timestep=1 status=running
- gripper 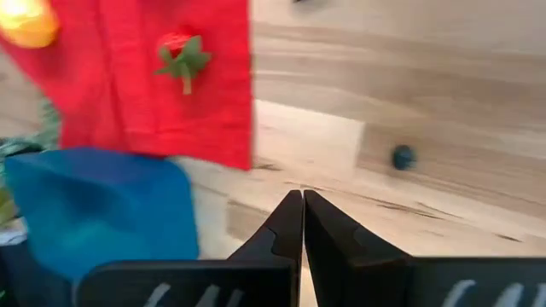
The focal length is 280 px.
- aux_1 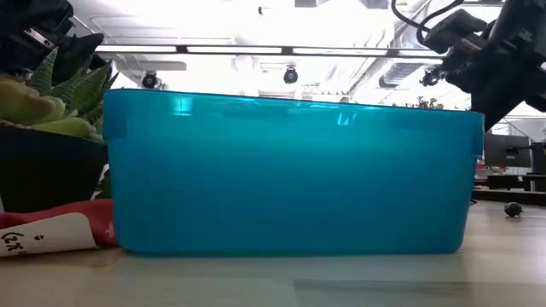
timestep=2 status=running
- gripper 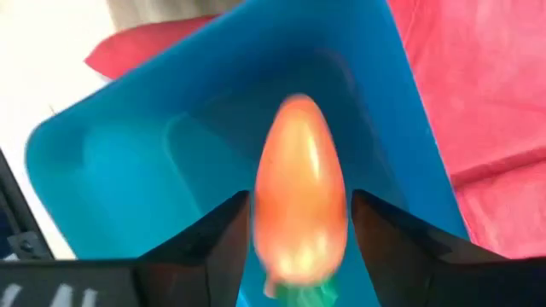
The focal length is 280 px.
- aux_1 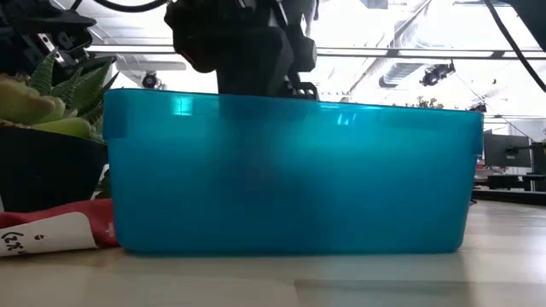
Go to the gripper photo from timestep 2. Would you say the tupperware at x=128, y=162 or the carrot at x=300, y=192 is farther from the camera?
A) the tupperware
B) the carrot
A) the tupperware
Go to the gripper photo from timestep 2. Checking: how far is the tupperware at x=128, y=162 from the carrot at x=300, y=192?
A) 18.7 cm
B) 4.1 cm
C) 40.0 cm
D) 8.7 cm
D) 8.7 cm
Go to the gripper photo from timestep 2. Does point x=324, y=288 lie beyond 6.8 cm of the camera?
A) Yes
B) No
A) Yes
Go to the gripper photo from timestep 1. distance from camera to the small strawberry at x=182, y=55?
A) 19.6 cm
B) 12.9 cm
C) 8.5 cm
A) 19.6 cm
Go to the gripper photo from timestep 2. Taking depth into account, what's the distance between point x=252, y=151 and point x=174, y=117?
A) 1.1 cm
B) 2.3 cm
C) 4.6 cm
C) 4.6 cm
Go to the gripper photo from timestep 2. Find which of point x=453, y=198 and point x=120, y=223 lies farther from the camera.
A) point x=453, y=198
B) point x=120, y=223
B) point x=120, y=223
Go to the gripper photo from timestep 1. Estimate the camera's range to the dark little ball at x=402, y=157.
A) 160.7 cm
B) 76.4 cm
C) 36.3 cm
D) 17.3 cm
D) 17.3 cm
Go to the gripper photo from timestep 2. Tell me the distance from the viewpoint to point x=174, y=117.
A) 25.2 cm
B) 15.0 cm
B) 15.0 cm
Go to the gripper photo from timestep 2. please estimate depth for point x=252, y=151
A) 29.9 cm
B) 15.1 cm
B) 15.1 cm
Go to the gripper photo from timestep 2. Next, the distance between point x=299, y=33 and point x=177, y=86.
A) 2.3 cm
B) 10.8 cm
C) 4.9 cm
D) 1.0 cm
C) 4.9 cm
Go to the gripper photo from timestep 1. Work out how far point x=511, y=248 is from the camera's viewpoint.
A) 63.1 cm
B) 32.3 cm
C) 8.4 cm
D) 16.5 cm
D) 16.5 cm
